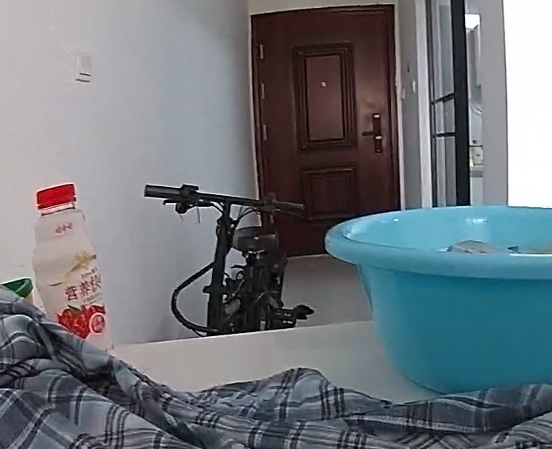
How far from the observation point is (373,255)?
0.30 m

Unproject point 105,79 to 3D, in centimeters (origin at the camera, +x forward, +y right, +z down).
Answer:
(150.8, -57.3, -48.5)

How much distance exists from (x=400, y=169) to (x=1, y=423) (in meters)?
4.15

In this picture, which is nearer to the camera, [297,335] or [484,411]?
[484,411]

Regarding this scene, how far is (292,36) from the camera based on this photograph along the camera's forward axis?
412.3 cm

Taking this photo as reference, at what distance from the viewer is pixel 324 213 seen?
4.31 m

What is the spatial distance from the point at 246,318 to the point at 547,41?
56.44 inches

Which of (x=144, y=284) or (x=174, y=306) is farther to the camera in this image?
(x=144, y=284)

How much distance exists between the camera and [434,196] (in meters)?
3.21

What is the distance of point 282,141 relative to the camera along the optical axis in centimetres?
426.6

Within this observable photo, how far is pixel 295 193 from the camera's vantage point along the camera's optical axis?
4315 mm

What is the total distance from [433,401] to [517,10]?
1530 millimetres

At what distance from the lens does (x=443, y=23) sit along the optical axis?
2.58 metres

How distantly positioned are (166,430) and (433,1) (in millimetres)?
3230

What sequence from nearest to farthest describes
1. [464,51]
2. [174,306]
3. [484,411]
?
[484,411]
[174,306]
[464,51]

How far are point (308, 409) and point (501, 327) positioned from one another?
135 mm

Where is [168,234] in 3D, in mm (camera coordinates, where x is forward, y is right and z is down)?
(2060, -456, 28)

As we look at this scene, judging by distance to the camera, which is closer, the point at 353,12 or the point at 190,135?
the point at 190,135

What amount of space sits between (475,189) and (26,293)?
2339 millimetres

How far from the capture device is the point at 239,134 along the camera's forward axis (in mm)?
3733

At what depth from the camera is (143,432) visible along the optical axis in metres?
0.27

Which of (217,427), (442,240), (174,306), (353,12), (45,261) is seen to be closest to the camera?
(217,427)

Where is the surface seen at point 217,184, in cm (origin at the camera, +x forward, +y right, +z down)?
(299.1, -35.5, -24.9)
